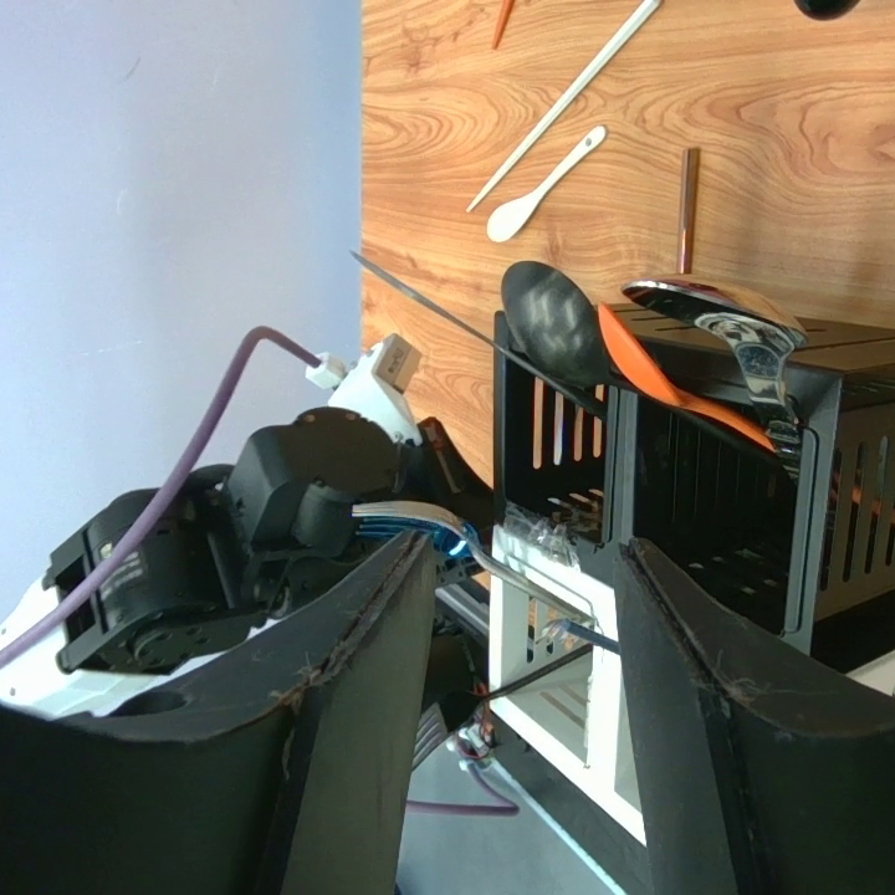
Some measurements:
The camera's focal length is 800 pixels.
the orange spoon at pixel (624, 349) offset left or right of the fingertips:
0.034m right
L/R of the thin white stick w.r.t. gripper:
Right
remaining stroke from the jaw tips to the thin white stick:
0.403m
